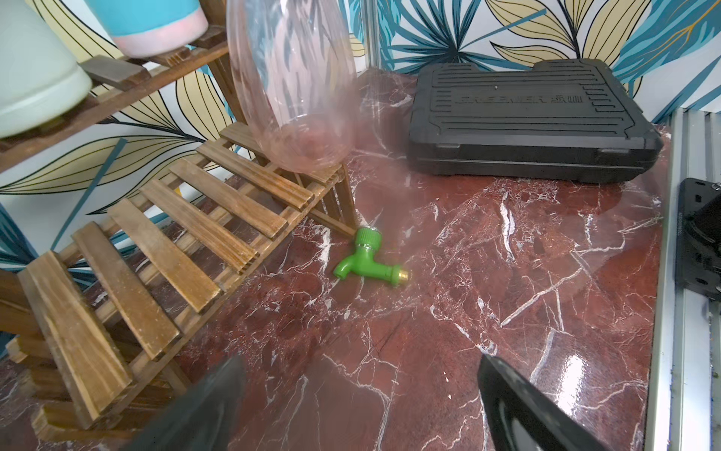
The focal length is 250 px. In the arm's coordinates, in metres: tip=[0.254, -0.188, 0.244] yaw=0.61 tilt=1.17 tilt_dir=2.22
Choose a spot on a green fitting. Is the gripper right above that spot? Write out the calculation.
Green fitting: at (366, 261)
Going straight down, the gripper lands at: (384, 422)
Error right in the picture: about -0.012 m
Error up in the picture: about 0.174 m
Picture right, in the arm's axes = (cos(yaw), sin(yaw)) = (cos(0.61), sin(0.61)) = (0.820, 0.573)
Picture up, in the arm's axes = (-sin(yaw), cos(yaw)) = (-0.573, 0.820)
Move = error right * picture right + error up * picture up = -0.012 * (0.820, 0.573) + 0.174 * (-0.573, 0.820) = (-0.110, 0.136) m
Target = tip + move = (0.254, -0.188) + (-0.110, 0.136) = (0.144, -0.052) m
Length of the move = sqrt((-0.110)^2 + 0.136^2) = 0.175 m
Lined up (within 0.02 m)? 0.175 >= 0.02, so no
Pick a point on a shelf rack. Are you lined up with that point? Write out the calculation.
Shelf rack: at (163, 253)
Going straight down, the gripper lands at: (384, 422)
Error right in the picture: about -0.207 m
Error up in the picture: about 0.121 m
Picture right, in the arm's axes = (cos(yaw), sin(yaw)) = (cos(0.61), sin(0.61)) = (0.820, 0.573)
Picture up, in the arm's axes = (-sin(yaw), cos(yaw)) = (-0.573, 0.820)
Move = error right * picture right + error up * picture up = -0.207 * (0.820, 0.573) + 0.121 * (-0.573, 0.820) = (-0.239, -0.019) m
Target = tip + move = (0.254, -0.188) + (-0.239, -0.019) = (0.015, -0.207) m
Length of the move = sqrt((-0.239)^2 + (-0.019)^2) = 0.240 m
Lined up (within 0.02 m)? 0.240 >= 0.02, so no
